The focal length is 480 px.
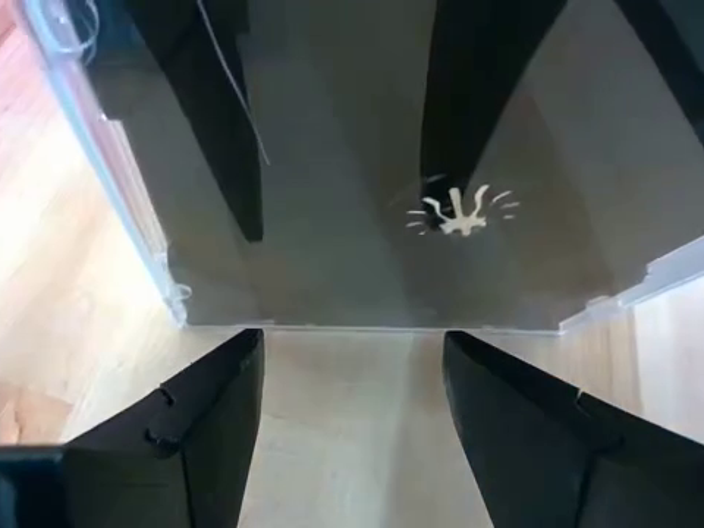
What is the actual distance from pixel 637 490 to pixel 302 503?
0.09 metres

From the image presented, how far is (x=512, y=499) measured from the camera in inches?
3.15

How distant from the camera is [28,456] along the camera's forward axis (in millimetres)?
32

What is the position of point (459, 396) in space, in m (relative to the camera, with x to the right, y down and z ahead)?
(0.022, 0.027, 0.098)

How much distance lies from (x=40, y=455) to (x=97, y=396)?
11.3 centimetres

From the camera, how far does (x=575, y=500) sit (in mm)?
65

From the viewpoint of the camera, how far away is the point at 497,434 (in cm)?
8.4

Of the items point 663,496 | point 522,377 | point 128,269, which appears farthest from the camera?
point 128,269

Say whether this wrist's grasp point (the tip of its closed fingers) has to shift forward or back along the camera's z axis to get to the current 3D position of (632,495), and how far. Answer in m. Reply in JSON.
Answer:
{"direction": "back", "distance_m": 0.054}

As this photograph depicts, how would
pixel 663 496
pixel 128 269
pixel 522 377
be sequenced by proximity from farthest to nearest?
pixel 128 269 → pixel 522 377 → pixel 663 496

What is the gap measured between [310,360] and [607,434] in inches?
3.53

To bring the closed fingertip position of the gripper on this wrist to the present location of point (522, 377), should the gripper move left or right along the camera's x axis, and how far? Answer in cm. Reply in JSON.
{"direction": "right", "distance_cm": 2.8}

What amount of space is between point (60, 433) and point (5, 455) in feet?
0.37

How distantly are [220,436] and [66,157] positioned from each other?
137mm

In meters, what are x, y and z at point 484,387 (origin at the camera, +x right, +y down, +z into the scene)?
(0.024, 0.023, 0.088)

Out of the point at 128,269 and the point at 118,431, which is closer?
the point at 118,431

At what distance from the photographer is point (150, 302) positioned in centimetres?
14.5

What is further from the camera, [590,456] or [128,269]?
[128,269]

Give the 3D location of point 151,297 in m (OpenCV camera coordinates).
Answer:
(-0.064, 0.010, 0.146)

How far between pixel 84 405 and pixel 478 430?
0.11 meters

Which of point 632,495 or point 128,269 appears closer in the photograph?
point 632,495

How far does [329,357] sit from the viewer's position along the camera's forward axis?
0.14m

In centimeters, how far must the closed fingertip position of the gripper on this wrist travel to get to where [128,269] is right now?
8.5

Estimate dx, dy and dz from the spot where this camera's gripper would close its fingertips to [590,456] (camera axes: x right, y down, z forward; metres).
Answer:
(0.029, 0.004, -0.048)

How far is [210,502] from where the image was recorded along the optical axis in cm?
6.8

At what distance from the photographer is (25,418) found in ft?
0.41

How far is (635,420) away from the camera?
0.07 meters
